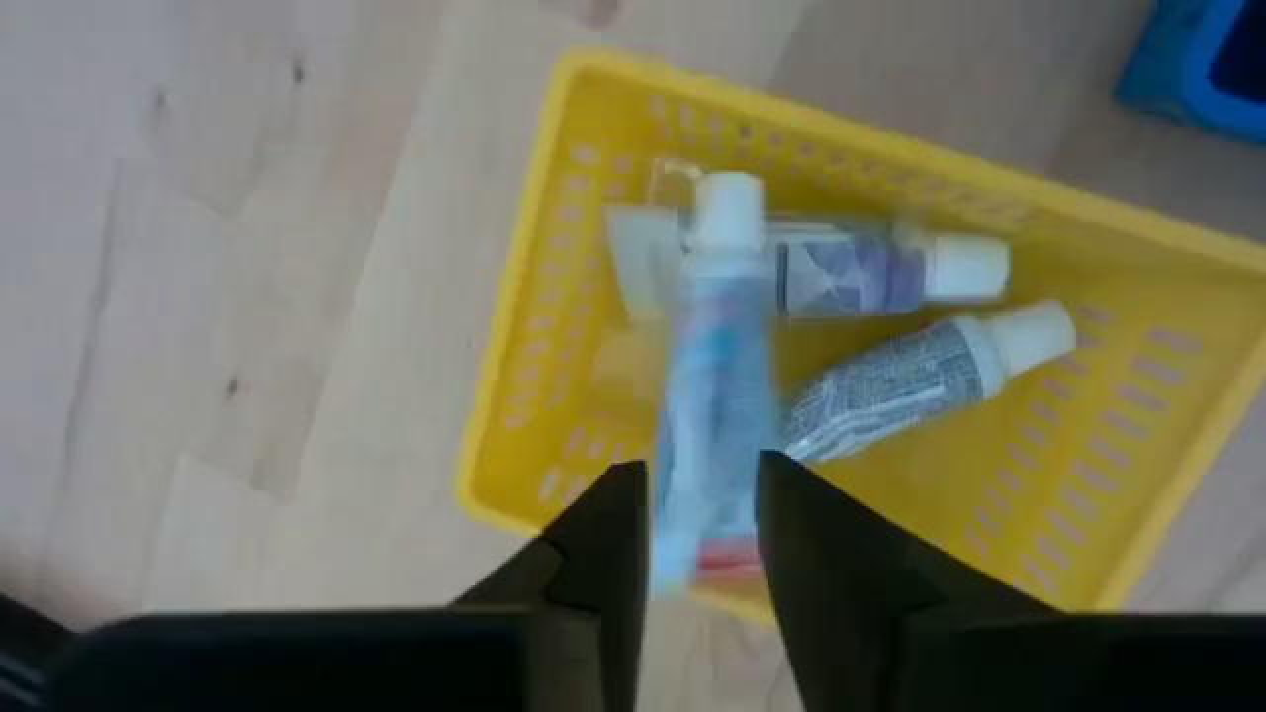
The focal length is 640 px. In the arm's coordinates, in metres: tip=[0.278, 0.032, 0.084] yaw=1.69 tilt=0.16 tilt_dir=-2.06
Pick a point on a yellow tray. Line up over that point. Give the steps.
Yellow tray: pixel (1043, 481)
Spot straight below the gripper: (710, 348)
Error right in the picture ≈ 0.087 m
Error up in the picture ≈ -0.025 m
Picture right, in the arm's axes = (cos(yaw), sin(yaw)) = (cos(1.69), sin(1.69)) = (-0.119, 0.993)
Picture up, in the arm's axes = (-sin(yaw), cos(yaw)) = (-0.993, -0.119)
Move = error right × picture right + error up × picture up = 0.087 × (-0.119, 0.993) + (-0.025) × (-0.993, -0.119) = (0.014, 0.089) m
New position = tip + move = (0.278, 0.032) + (0.014, 0.089) = (0.292, 0.121) m
Distance to move = √(0.014² + 0.089²) = 0.090 m
Lined up already (within 0.02 m)? 0.090 ≥ 0.02, so no
